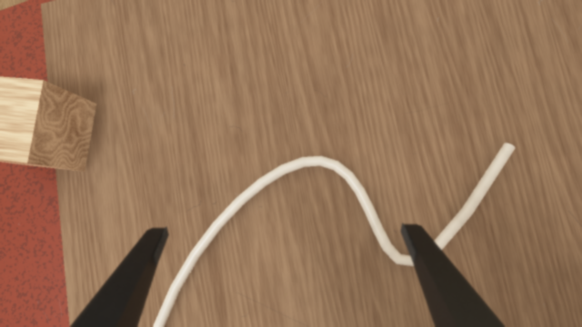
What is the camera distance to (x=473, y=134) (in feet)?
0.787

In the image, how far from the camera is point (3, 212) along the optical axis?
0.270 meters

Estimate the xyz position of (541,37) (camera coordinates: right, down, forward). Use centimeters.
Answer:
(16.7, -8.4, 24.3)

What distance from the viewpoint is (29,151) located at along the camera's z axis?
217 mm

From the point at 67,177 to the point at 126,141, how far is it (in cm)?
5.1

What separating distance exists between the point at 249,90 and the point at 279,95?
0.022m

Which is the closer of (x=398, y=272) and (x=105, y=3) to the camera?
(x=398, y=272)

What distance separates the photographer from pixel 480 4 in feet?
0.819

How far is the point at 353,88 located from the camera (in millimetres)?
252

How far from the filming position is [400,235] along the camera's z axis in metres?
0.237

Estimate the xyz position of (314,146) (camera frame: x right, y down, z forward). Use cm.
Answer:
(1.6, -1.2, 25.0)

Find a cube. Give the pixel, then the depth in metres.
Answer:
[44, 124], 0.225 metres

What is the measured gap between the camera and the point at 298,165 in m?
0.243

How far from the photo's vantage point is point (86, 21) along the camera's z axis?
28.1 cm

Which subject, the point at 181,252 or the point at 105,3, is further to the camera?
the point at 105,3

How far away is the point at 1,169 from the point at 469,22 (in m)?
0.356

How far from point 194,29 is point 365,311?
231mm
